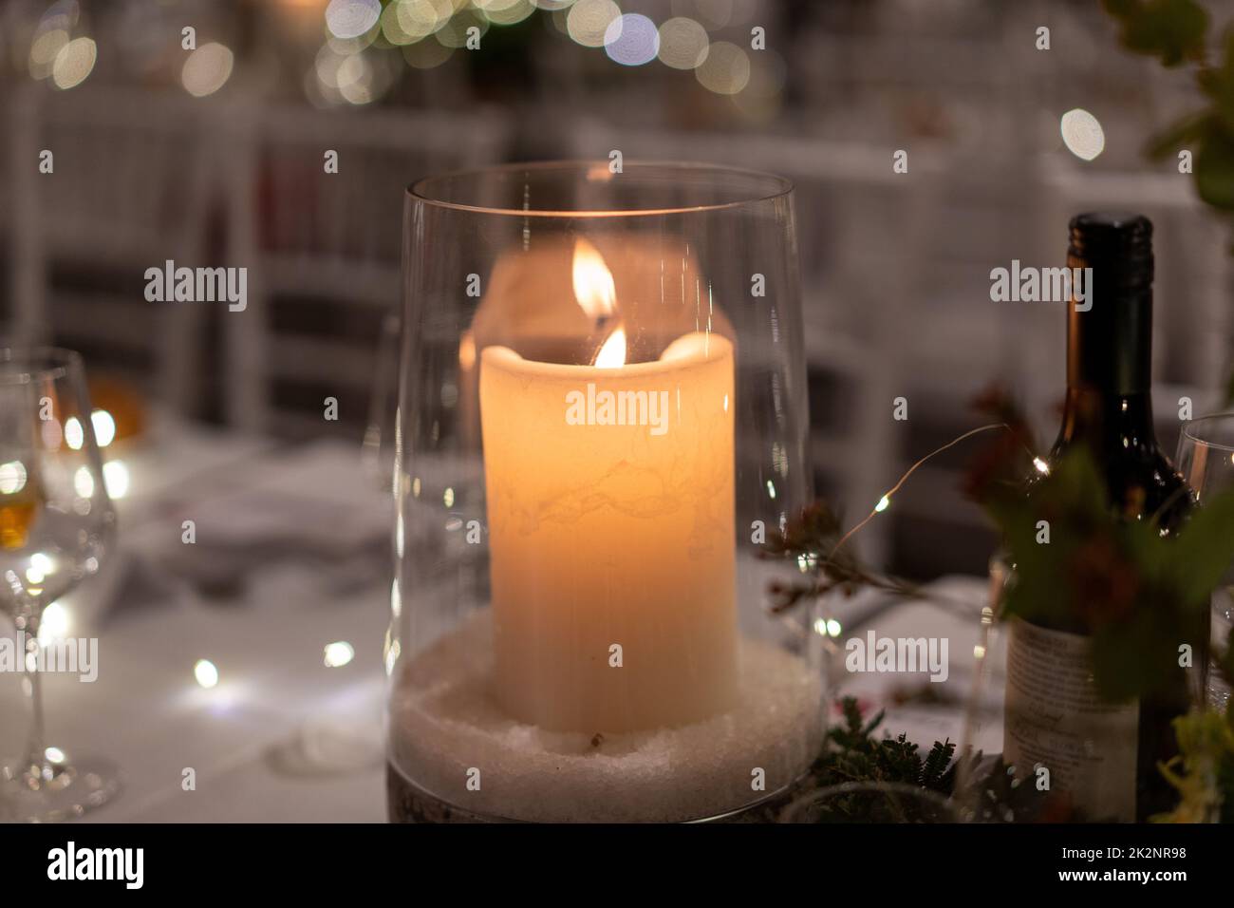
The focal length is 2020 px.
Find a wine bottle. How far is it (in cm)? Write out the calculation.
Location: (1136, 489)
Endpoints: (1087, 816), (1117, 217)
Span in pixels = √((1117 - 1087)² + (816 - 217)²) = 600 px
True span ≈ 22.9 cm
Distance from the camera = focal length × true span / span in pixels = 2020 × 22.9 / 600 = 77.1 cm
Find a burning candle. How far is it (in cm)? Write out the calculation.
Location: (612, 530)
Endpoints: (597, 255), (616, 730)
Span in pixels = √((616 - 597)² + (730 - 255)²) = 475 px
True span ≈ 19.1 cm
Distance from the camera = focal length × true span / span in pixels = 2020 × 19.1 / 475 = 81.2 cm
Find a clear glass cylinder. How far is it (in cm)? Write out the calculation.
Location: (599, 498)
Endpoints: (593, 820), (604, 162)
Span in pixels = √((604 - 593)² + (820 - 162)²) = 658 px
True span ≈ 26.7 cm
Distance from the camera = focal length × true span / span in pixels = 2020 × 26.7 / 658 = 82.0 cm
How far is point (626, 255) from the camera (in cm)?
79.7
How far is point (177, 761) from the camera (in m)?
1.046
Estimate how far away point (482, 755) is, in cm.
81.0
